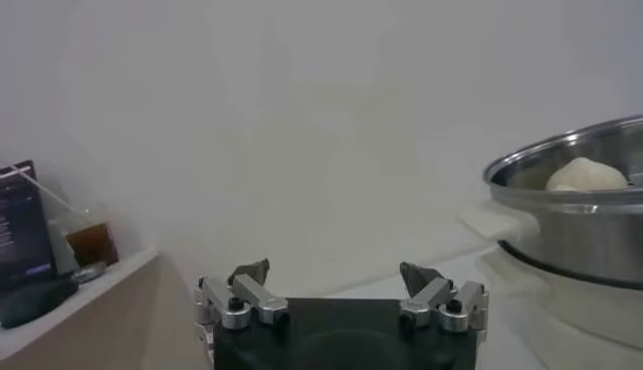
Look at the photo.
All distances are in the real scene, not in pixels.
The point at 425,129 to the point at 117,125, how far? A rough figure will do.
63 cm

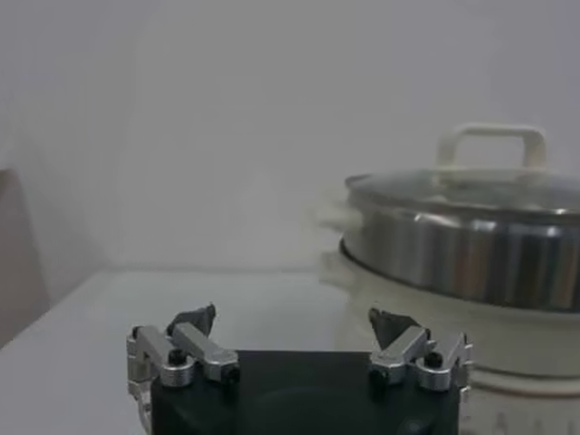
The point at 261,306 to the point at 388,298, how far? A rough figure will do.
31 cm

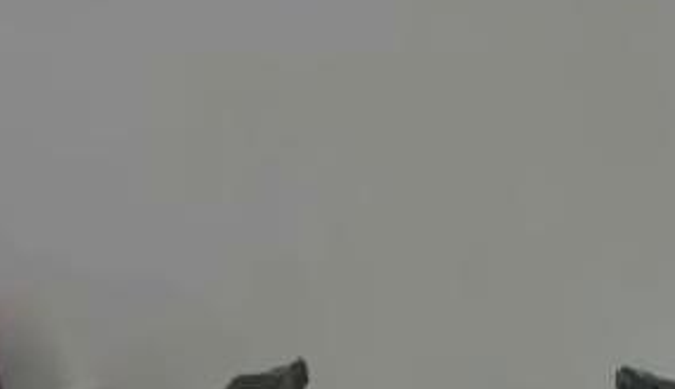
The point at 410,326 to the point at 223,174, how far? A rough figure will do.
21 cm

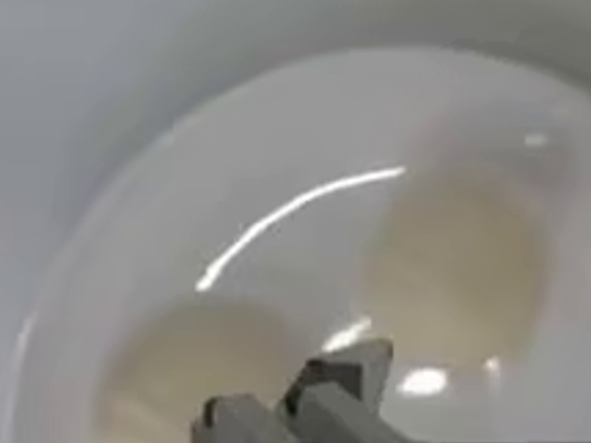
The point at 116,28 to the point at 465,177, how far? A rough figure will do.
15 cm

